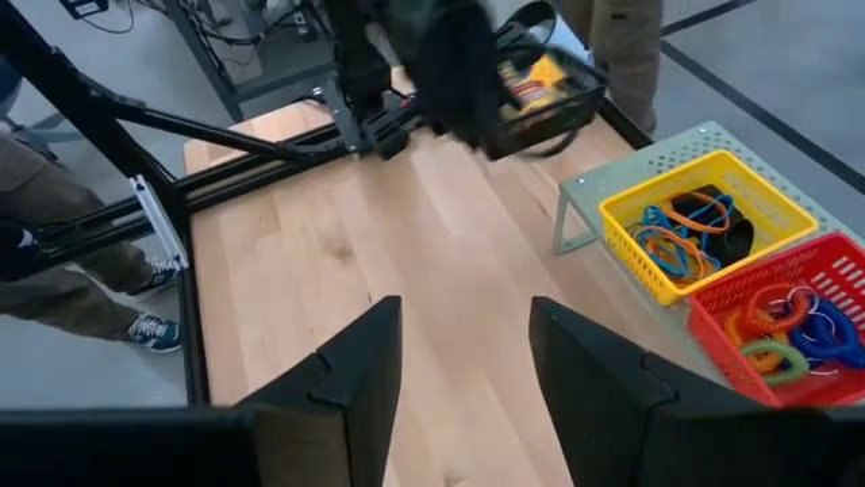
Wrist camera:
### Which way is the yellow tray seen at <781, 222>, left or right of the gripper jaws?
right

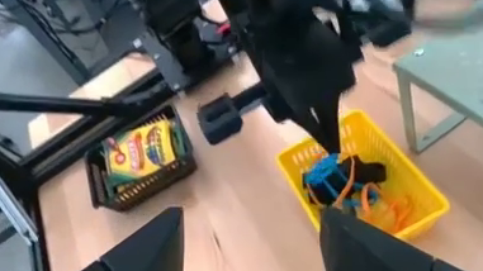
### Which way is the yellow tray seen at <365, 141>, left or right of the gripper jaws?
right

